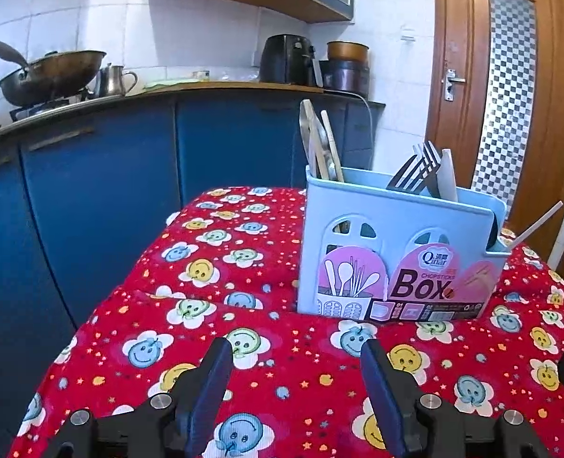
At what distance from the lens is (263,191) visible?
508 millimetres

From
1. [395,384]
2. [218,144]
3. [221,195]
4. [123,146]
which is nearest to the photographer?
[395,384]

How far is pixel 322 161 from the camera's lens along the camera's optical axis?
23.2 centimetres

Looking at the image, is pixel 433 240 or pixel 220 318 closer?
pixel 433 240

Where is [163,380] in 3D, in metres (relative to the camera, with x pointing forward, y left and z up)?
(0.166, 0.082, -0.099)

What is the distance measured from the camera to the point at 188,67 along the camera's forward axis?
110.1cm

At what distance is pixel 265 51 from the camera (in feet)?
3.916

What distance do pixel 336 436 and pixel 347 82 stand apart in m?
1.532

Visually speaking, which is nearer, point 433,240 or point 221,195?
point 433,240

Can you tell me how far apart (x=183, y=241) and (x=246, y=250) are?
78mm

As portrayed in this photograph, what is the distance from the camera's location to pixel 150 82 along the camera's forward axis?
0.993 metres

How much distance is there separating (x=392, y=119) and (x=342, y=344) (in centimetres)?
157.5

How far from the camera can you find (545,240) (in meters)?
1.071

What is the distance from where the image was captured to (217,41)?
1154mm

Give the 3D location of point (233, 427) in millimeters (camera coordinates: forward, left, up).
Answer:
(140, 30, -113)

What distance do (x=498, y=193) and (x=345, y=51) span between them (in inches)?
42.60

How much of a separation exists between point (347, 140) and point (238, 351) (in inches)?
51.15

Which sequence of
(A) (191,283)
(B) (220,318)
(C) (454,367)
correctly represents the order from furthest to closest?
(A) (191,283) > (B) (220,318) > (C) (454,367)

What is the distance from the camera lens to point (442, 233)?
19.1cm

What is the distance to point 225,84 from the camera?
2.292ft

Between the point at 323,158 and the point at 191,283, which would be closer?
the point at 323,158

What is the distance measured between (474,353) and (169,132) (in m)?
0.717

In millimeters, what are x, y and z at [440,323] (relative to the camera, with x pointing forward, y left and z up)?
(218, -138, -79)
